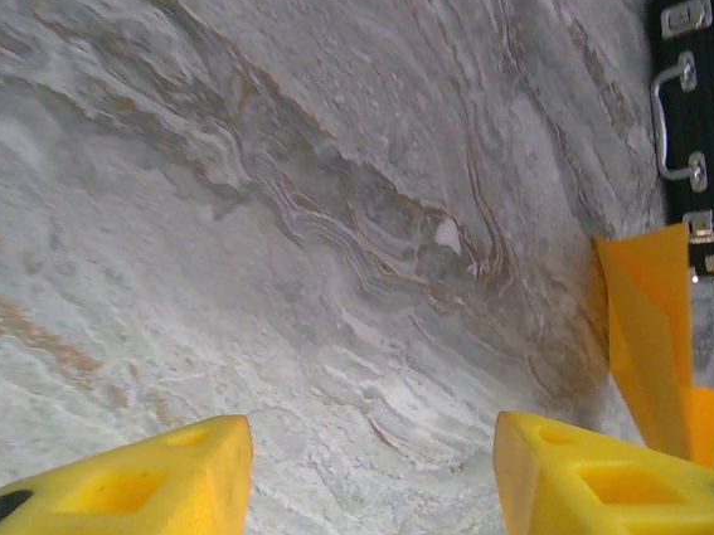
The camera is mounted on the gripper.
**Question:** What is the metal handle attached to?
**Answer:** The metal handle is on the side of the black case.

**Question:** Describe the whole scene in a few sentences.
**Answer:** A grey, marble-patterned surface with brown and white veins fills most of the view. Two yellow gripper fingers reach in from the bottom edge, and a folded orange piece that looks like paper or card stands at the right. In the upper right corner is part of a black case with a metal handle and metal fittings.

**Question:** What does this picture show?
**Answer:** It shows a yellow two-fingered gripper over a grey marbled surface, with a folded orange item and part of a black case at the right.

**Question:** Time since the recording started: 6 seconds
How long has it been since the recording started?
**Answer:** 6 seconds

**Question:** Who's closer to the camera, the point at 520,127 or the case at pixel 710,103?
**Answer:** the point at 520,127

